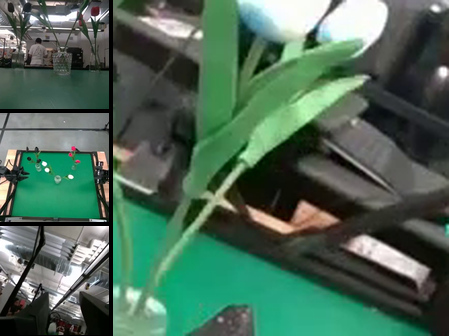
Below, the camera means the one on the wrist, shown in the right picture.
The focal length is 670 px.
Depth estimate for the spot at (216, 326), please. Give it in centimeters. ~9.0cm.
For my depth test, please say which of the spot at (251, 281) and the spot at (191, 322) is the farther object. The spot at (251, 281).
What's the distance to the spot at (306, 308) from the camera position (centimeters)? ~71.0cm.
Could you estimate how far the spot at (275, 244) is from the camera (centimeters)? ~79.6cm.
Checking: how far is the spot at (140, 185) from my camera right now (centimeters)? ~76.9cm.
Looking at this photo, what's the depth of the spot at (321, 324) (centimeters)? ~68.9cm.
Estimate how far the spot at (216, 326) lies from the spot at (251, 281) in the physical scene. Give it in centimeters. ~62.5cm.
